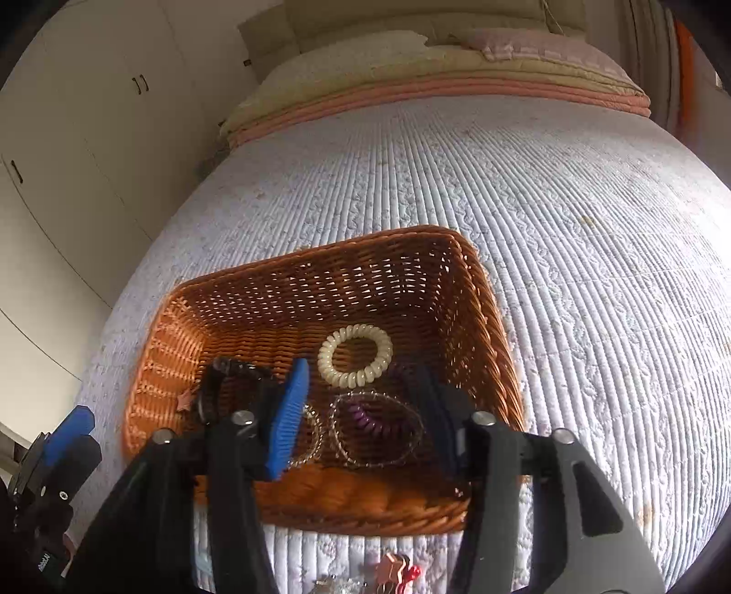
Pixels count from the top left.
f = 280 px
please estimate depth for pixel (495, 100)
Measure in cm. 61.1 centimeters
From where this photo was taken, how far away is pixel (531, 158) in cm? 35.8 centimeters
What's the z-distance of pixel (550, 395) from the camera in cm? 16.0 centimeters
Where along the depth axis is pixel (264, 77), counting from the camera in cm? 109.4 centimeters
Range to pixel (353, 484) in cm? 13.4 centimeters
How far does the camera sit from pixel (182, 156) in cm? 122.4 centimeters
